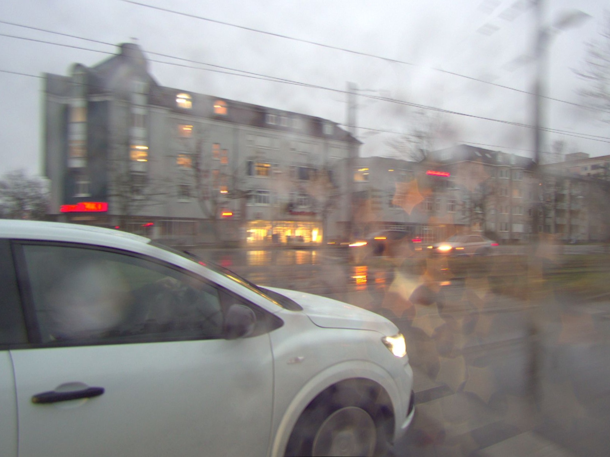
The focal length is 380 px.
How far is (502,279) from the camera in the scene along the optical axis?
34.6 feet

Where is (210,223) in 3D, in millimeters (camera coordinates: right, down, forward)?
(-10456, -556, 42786)

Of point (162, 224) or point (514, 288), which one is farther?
point (162, 224)

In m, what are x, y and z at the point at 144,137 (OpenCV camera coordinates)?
(-15.72, -8.59, 38.17)

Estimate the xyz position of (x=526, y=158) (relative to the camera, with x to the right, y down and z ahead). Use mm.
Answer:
(5426, -1654, 8846)

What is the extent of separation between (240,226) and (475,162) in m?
39.4

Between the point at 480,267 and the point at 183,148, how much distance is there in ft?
116

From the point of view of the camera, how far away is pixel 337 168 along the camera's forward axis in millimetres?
50200

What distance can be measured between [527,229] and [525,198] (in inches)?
28.9

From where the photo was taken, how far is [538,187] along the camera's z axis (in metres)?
8.80

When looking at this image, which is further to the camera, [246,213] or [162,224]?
[246,213]

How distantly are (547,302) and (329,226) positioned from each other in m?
42.6

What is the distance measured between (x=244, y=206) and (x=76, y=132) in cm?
1733

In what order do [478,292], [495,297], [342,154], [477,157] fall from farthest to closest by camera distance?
[477,157], [342,154], [478,292], [495,297]

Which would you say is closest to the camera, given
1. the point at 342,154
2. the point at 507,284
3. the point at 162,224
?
the point at 507,284

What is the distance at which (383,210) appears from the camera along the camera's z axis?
157 feet

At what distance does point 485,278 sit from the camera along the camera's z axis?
35.2 feet

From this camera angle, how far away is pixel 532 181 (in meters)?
8.86

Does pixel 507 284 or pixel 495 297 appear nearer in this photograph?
pixel 495 297

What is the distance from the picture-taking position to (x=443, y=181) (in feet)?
24.7

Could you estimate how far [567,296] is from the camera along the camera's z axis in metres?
8.00

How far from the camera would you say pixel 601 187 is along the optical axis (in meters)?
47.9

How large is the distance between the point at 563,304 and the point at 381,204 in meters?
40.4
